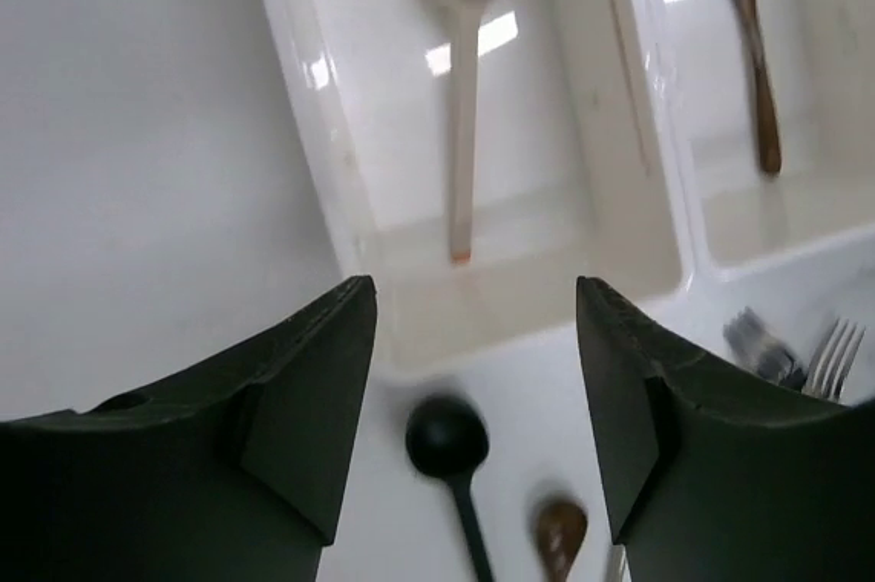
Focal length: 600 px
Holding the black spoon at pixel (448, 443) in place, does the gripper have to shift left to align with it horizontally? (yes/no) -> Yes
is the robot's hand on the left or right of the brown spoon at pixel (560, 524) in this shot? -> Left
